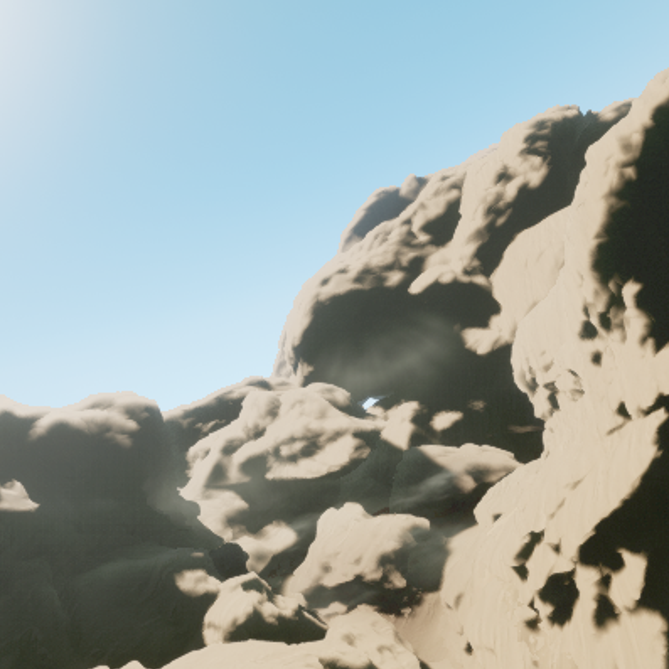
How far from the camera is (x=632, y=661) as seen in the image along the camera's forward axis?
36289 mm

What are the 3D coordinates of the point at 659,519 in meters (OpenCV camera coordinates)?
(20.51, 11.77, 36.31)

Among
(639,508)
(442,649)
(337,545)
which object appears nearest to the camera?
(639,508)

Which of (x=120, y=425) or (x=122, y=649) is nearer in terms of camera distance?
(x=122, y=649)

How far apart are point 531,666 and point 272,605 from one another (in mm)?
22823

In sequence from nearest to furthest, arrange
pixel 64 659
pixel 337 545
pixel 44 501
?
1. pixel 64 659
2. pixel 44 501
3. pixel 337 545

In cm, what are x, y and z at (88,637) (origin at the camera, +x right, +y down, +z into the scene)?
(-2320, 2834, 4975)

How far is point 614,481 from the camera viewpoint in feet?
124

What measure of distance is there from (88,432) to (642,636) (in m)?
65.6

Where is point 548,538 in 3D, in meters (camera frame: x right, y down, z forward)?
(16.14, 15.56, 43.03)

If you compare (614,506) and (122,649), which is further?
(122,649)

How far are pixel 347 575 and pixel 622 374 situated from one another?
40.0 meters

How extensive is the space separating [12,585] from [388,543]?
1635 inches

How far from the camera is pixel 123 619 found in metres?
52.0

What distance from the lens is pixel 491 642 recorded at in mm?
46896

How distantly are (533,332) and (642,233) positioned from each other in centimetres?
2579

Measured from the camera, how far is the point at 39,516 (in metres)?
56.5

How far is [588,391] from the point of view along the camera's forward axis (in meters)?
47.4

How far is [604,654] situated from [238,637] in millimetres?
29655

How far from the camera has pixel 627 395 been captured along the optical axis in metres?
41.9

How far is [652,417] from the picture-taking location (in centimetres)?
3903

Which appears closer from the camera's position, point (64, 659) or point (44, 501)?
point (64, 659)

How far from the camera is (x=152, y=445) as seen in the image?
75.6 meters
